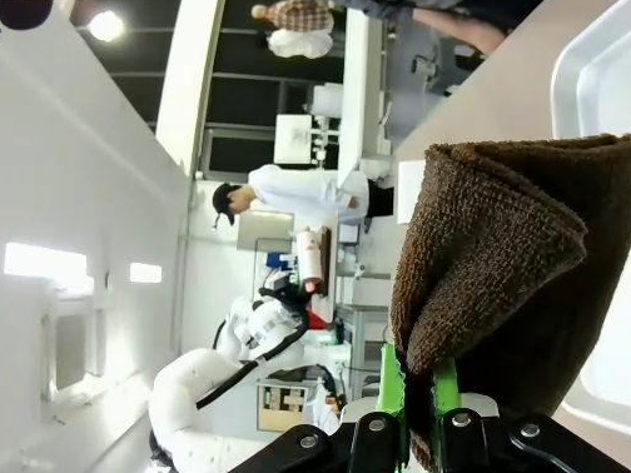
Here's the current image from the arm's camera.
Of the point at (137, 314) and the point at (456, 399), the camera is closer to the point at (456, 399).
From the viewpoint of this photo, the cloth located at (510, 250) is 0.3 feet away.
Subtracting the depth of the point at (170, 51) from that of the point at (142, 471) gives -4.2 feet.
